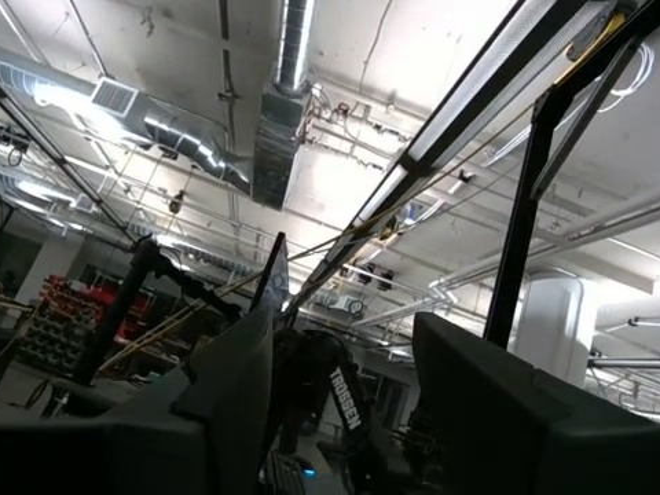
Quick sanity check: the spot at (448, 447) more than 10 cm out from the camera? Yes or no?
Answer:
No.
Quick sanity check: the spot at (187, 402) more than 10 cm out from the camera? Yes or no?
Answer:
No.
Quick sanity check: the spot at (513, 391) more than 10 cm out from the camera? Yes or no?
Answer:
No.
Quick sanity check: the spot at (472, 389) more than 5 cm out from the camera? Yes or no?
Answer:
Yes.
